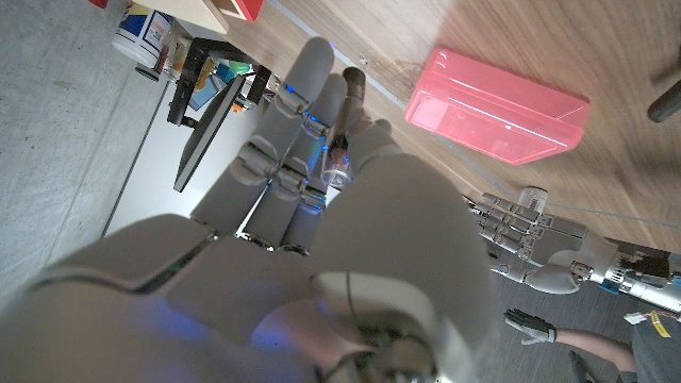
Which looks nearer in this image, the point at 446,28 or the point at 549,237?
the point at 446,28

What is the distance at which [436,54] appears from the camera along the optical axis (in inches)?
12.04

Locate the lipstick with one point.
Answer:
[343, 135]

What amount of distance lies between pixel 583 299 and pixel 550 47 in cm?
203.6

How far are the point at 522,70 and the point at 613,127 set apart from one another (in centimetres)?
14.6

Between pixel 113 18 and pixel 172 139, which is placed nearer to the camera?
pixel 113 18

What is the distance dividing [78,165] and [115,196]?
0.87 meters

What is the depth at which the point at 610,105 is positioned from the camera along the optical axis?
27.7 cm

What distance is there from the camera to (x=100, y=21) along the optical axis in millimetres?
854

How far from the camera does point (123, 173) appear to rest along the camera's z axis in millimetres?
1790

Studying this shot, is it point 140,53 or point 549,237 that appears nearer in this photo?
point 549,237

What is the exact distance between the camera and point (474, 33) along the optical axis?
10.56 inches

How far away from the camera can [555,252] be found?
1.279ft

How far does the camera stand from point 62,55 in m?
0.75

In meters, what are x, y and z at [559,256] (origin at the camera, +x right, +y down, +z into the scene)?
(0.366, 0.090, 0.387)

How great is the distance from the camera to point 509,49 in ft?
0.88

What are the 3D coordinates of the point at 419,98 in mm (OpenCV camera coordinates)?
(117, -127, 328)

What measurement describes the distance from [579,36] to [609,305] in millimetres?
2052
